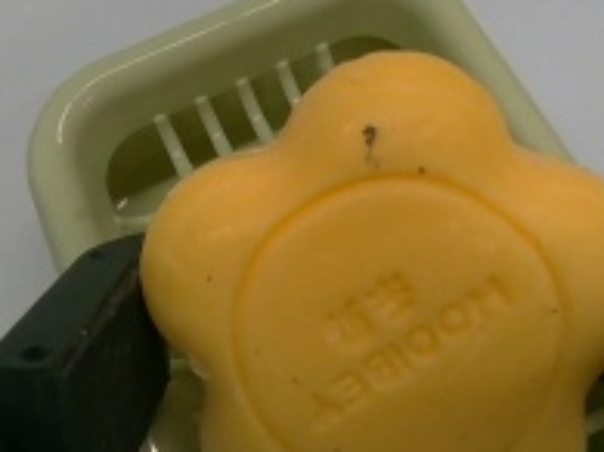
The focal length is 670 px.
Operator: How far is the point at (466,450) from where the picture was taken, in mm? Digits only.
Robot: 68
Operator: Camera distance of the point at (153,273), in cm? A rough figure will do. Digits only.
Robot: 7
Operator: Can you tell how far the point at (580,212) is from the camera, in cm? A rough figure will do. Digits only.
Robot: 7
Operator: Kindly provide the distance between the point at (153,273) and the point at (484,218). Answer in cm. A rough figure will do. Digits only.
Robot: 4
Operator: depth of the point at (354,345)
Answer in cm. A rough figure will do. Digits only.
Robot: 7
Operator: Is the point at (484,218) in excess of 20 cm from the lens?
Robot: no
